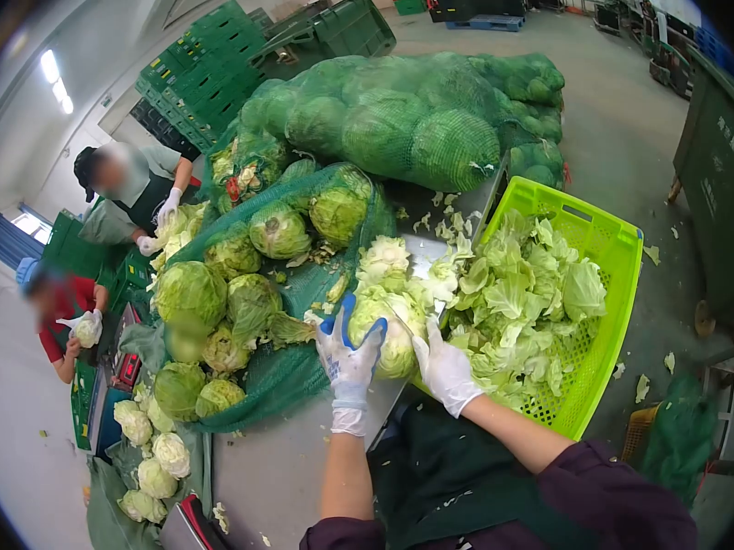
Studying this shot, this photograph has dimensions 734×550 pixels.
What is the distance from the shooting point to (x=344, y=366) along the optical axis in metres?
0.381

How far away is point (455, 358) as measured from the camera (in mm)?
385

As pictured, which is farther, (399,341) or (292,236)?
(292,236)

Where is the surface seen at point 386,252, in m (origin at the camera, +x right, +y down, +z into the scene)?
(0.040, -0.046, 0.579)

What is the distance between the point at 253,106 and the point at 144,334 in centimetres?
97.4

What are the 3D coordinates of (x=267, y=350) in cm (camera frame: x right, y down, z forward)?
(-24.2, 17.9, 63.4)

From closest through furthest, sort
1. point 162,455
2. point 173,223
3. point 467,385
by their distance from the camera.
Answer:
point 467,385 < point 162,455 < point 173,223

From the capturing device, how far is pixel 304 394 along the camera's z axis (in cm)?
55.0

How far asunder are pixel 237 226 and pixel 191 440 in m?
0.609

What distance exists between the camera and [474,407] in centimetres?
34.6

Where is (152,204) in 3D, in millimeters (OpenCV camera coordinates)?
(-999, -344, 1003)

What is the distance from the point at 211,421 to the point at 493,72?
1.962m

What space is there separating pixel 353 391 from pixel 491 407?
0.651 ft

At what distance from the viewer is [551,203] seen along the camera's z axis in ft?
2.076

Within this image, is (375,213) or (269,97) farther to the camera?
(269,97)

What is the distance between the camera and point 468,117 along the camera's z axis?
386 mm

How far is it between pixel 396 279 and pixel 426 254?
0.384 ft

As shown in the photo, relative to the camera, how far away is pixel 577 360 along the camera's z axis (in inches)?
22.04

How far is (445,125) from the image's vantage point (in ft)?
1.273

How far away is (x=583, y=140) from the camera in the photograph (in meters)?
1.274

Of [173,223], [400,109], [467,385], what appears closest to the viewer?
[467,385]

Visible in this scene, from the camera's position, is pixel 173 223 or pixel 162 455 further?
pixel 173 223

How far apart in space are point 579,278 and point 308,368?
60.2 centimetres
